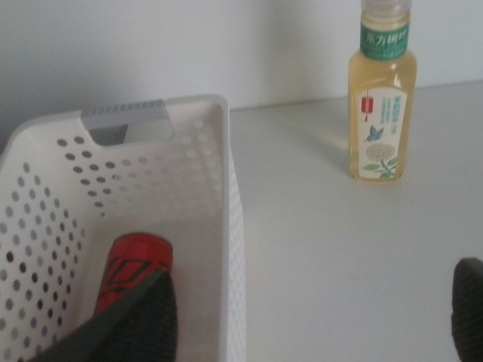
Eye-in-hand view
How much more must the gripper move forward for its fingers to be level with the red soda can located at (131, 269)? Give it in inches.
around 9.4 in
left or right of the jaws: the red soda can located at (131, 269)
left
